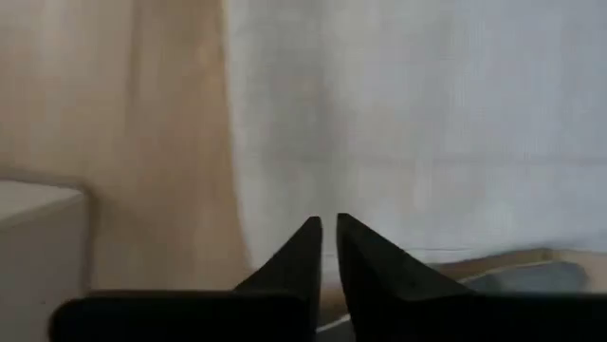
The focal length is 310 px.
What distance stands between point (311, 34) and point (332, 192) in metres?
0.077

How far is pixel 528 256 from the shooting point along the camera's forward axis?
164mm

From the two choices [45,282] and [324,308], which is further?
[324,308]

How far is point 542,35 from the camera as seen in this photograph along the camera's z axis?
0.153 meters

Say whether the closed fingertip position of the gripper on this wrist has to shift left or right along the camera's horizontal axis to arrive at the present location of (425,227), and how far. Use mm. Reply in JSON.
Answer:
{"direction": "right", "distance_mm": 52}

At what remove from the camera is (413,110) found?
154 mm

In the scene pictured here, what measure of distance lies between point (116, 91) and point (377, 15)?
0.429 ft

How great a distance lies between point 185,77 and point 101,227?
85mm

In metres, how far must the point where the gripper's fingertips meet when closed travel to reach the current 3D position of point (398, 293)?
0.053

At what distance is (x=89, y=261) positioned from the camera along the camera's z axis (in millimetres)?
152

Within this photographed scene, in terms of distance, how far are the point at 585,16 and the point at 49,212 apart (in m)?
0.264

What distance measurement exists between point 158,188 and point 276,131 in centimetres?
6.4

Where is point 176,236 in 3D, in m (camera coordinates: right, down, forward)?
(-0.065, 0.031, 0.153)

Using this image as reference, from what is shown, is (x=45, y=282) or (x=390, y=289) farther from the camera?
(x=45, y=282)

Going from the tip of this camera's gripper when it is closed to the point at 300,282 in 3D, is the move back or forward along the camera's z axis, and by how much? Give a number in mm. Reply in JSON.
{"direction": "back", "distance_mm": 50}

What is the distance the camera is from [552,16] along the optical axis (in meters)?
0.153

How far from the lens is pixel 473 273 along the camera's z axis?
163 mm

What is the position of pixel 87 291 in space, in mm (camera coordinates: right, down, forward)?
(-110, 59, 153)

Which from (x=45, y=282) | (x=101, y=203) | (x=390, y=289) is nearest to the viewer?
(x=390, y=289)

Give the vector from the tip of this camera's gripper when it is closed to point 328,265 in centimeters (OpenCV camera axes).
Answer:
(0.2, 2.8, 4.9)

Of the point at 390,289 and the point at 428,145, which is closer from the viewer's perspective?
the point at 390,289

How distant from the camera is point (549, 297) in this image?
3.4cm

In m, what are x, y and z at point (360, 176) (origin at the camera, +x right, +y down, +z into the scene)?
(0.028, 0.001, 0.155)

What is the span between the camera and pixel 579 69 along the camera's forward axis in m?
0.156

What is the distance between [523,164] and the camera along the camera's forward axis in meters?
0.159

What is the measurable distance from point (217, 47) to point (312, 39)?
0.149ft

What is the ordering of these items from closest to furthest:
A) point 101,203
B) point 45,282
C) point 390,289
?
point 390,289 < point 45,282 < point 101,203
